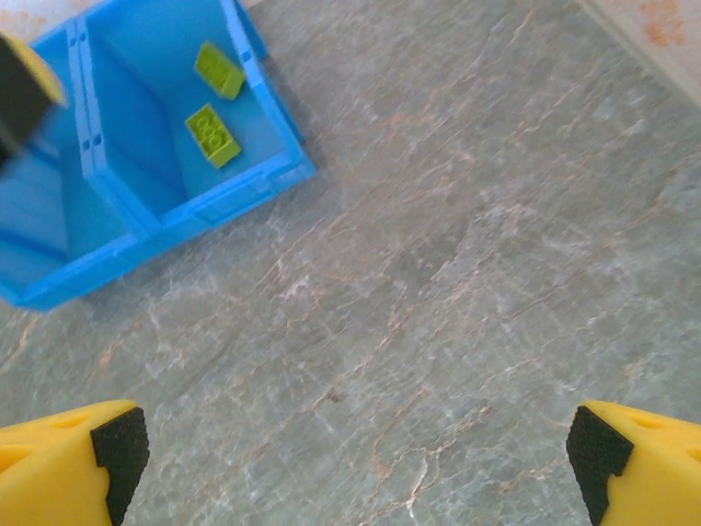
**Question:** In this wrist photo, which way must the green lego located at (215, 139) be shifted sideways to sit at the horizontal centre?
**Answer:** right

**Question:** right or left: gripper position relative to the blue bin located at (115, 185) in the photo?
**Answer:** right

**Question:** Would a 7 in forward shift leave the gripper's fingertips beyond the blue bin located at (115, 185)?
**Answer:** No.

